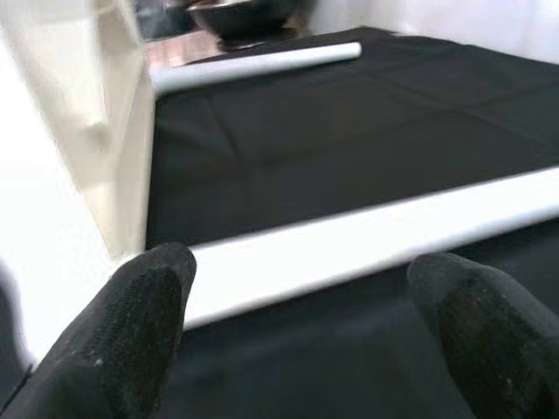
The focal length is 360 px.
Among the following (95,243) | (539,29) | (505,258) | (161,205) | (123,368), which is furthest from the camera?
(539,29)

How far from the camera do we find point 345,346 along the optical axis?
0.19 meters

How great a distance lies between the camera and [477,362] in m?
0.07

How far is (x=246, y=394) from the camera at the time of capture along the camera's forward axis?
0.18m

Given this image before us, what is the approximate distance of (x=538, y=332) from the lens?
0.06 metres

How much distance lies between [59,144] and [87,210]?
0.03 meters

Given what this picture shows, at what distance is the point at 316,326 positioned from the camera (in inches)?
7.90

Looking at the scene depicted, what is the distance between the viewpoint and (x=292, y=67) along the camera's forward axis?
0.61 metres

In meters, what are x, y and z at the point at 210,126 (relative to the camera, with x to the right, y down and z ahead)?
(-0.092, -0.110, 0.467)

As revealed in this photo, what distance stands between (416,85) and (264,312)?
447mm

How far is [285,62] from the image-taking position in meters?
0.60

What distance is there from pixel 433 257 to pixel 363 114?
1.278 feet

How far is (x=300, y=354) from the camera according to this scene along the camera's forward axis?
189 millimetres

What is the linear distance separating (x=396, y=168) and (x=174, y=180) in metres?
0.22

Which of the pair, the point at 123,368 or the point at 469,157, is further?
the point at 469,157

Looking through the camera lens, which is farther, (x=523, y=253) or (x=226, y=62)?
(x=226, y=62)

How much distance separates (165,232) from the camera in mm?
294

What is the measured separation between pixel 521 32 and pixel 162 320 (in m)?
0.68

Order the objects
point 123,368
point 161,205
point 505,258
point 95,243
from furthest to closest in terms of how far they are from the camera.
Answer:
point 161,205 > point 505,258 > point 95,243 > point 123,368

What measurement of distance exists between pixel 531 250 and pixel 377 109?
29.0 centimetres

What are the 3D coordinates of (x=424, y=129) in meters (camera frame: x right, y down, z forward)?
(0.163, -0.092, 0.406)

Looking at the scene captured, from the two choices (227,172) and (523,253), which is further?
(227,172)

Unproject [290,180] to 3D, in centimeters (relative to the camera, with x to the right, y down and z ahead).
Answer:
(0.9, -2.8, 34.4)
